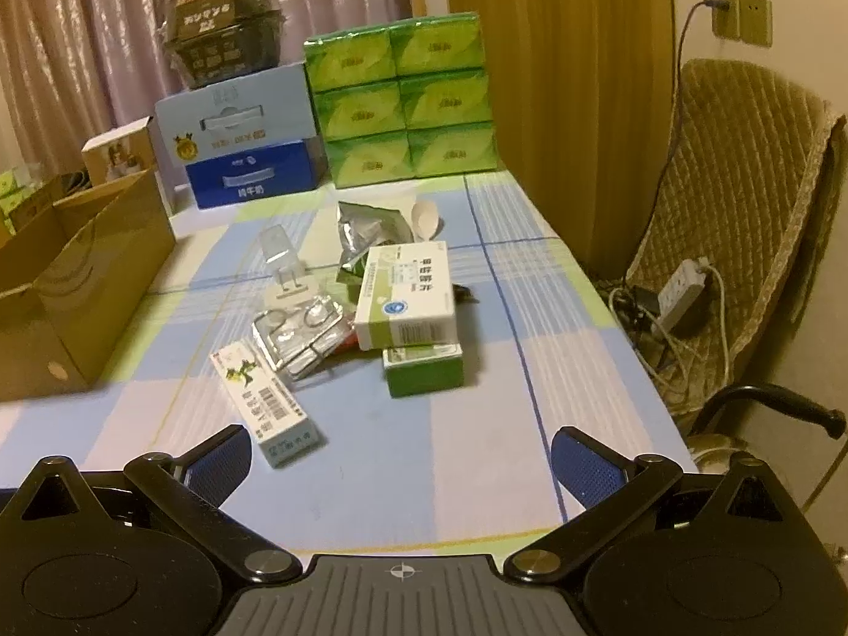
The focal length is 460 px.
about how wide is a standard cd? a standard cd is about 12 centimeters across.
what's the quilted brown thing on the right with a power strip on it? that's a chair with a quilted cover.
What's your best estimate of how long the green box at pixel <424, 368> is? 5.7 centimeters
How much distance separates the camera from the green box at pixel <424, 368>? 32.2 centimeters
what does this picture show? a gripper facing a table with a checked tablecloth, holding medicine boxes, cartons and stacked green packs, with a chair off to the right.
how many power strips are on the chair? there's one power strip on the chair.
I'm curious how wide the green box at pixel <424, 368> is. 3.6 centimeters
